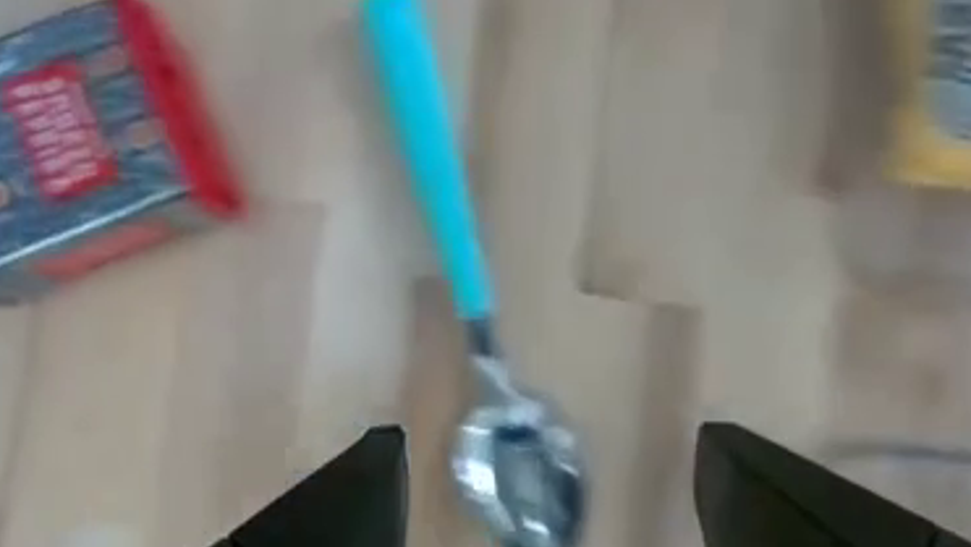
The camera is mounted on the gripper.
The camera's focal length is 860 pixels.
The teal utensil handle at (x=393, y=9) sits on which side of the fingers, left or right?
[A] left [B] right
[A] left

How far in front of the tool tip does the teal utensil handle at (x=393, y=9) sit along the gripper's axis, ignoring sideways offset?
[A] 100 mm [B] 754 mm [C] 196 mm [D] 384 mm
[C] 196 mm

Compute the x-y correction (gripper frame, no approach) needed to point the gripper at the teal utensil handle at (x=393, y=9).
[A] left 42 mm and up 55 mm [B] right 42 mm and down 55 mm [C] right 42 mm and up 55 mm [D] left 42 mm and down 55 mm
[A] left 42 mm and up 55 mm

